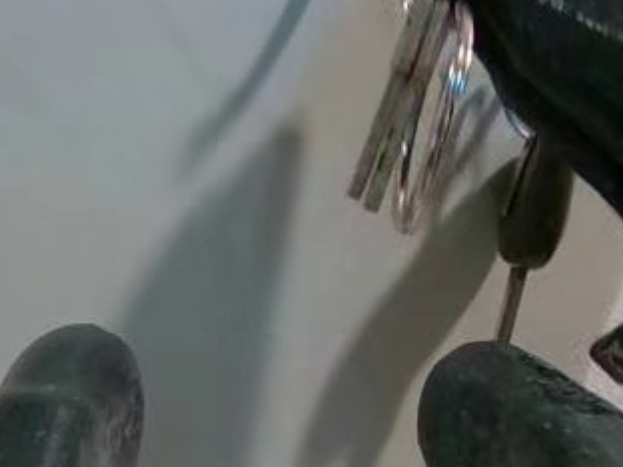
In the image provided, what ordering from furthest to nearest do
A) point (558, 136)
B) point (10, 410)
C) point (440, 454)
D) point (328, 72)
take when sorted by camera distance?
point (328, 72), point (558, 136), point (440, 454), point (10, 410)

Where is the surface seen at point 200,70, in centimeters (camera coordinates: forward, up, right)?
(17.5, 3.5, -2.4)

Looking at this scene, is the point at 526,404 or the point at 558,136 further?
the point at 558,136

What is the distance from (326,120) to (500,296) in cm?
7.9

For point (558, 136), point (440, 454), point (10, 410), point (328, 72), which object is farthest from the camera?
point (328, 72)

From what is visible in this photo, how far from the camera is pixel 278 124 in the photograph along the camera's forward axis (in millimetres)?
188

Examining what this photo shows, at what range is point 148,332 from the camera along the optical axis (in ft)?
0.60

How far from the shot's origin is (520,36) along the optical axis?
147mm

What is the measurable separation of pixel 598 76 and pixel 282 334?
0.316 ft

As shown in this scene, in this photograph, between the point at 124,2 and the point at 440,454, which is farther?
the point at 124,2

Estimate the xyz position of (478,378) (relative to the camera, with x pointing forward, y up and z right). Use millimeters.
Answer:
(92, -17, 19)

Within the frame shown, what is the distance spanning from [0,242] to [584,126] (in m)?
0.12

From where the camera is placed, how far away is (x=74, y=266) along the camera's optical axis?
0.17m

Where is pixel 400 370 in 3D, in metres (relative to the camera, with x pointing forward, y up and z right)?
(0.226, -0.039, 0.025)

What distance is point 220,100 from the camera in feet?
0.59

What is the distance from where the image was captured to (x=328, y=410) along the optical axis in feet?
0.71

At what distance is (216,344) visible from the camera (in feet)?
0.64

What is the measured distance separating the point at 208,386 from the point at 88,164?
0.06m

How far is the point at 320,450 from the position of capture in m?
0.22

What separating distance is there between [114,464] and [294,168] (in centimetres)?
11.8

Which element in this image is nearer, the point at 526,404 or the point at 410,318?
the point at 526,404

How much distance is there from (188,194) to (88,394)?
0.343 feet

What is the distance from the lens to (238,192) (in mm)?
187
